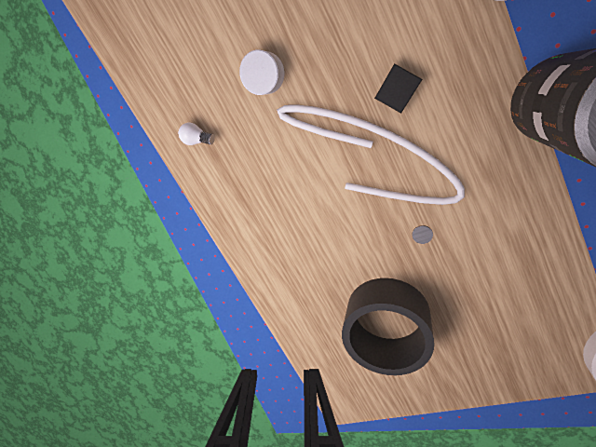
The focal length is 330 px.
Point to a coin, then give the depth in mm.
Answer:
(422, 234), 339 mm

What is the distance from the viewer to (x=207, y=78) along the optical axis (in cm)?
33.9

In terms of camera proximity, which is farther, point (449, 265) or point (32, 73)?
point (32, 73)

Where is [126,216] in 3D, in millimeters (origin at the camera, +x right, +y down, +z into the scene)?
(-644, -26, 1249)

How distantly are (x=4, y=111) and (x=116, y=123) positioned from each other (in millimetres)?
1227

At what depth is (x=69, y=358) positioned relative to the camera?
172.3cm

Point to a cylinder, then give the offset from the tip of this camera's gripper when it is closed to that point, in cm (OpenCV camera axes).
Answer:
(262,72), offset (-2.5, -19.9, 16.5)

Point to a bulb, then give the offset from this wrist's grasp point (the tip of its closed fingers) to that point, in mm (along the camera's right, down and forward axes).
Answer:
(195,135), offset (-100, -153, 209)

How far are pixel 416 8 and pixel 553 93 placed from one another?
13.1 cm

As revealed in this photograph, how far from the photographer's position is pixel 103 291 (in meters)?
1.45

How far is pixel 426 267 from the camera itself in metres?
0.35

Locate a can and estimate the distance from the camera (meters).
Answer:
[560,104], 0.191 meters

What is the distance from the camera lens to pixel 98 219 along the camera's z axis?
129.4 cm

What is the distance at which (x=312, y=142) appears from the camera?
0.34 metres

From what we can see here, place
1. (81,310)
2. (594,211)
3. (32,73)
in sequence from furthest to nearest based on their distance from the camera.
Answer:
(81,310), (32,73), (594,211)

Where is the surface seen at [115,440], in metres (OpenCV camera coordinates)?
(-1.049, 1.247, 1.920)

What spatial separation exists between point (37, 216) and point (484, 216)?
164.5 centimetres

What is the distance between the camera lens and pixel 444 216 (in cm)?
32.8

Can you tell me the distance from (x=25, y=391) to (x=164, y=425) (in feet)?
3.20

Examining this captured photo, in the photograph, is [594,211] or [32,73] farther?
[32,73]

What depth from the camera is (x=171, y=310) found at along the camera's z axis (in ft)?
4.52

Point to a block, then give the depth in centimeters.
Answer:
(398, 88), 28.4 centimeters
